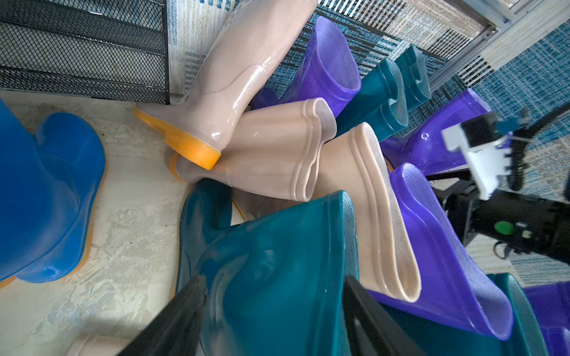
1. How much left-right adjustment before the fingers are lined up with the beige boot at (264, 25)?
From here, 0.014 m to the left.
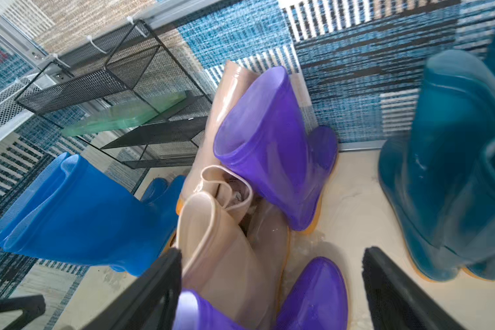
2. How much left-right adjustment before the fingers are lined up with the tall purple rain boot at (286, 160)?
From here, 0.018 m to the right.
